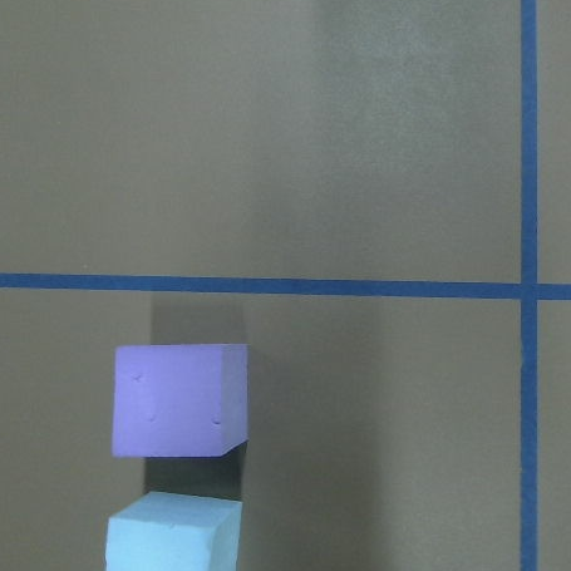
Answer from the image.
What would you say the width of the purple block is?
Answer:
7.7 centimetres
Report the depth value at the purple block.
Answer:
31.8 centimetres
